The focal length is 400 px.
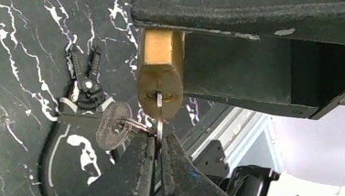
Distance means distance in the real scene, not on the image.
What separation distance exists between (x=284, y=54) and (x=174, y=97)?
69 mm

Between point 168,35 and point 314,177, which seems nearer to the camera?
point 168,35

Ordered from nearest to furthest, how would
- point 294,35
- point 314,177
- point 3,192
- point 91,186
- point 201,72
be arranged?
point 91,186 → point 294,35 → point 201,72 → point 3,192 → point 314,177

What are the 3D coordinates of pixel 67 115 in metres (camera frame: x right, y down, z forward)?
(-0.114, 0.018, 0.427)

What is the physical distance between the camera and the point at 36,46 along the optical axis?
405 mm

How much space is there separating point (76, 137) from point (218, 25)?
1.171ft

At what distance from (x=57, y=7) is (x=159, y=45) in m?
0.339

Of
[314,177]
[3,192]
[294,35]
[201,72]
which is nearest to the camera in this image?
[294,35]

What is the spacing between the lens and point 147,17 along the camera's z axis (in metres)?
0.116

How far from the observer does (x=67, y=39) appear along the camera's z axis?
436 mm

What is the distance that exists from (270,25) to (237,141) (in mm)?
612

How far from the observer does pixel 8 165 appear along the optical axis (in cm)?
38.2

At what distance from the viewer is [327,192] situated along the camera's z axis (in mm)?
447

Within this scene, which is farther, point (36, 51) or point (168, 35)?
point (36, 51)

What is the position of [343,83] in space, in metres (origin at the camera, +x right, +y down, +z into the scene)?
(0.067, -0.006, 0.157)

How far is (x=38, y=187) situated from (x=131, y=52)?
0.668 ft

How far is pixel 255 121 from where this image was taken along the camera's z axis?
2.504ft

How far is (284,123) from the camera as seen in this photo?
31.56 inches

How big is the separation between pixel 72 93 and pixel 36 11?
0.310 ft

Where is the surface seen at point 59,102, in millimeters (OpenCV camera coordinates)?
(-122, 4, 425)

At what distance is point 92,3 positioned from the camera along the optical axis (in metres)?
0.463

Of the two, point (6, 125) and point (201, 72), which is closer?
point (201, 72)

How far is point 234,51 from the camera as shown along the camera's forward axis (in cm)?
17.9
